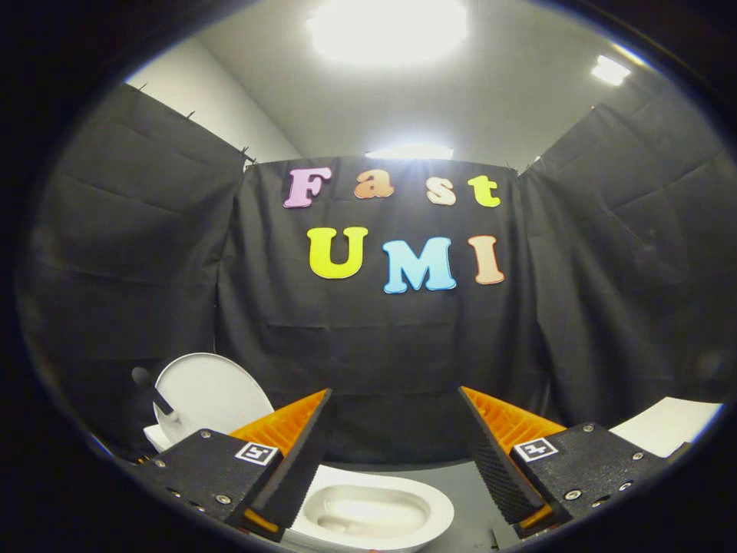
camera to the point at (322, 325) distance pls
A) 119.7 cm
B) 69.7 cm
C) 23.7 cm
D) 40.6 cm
A
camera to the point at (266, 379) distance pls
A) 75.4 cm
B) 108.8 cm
B
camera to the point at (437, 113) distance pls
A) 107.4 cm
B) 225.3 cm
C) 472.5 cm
B
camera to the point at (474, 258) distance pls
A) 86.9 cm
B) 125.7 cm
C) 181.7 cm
B
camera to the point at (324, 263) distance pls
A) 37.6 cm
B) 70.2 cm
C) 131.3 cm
C
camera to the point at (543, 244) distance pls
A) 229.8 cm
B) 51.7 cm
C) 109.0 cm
C
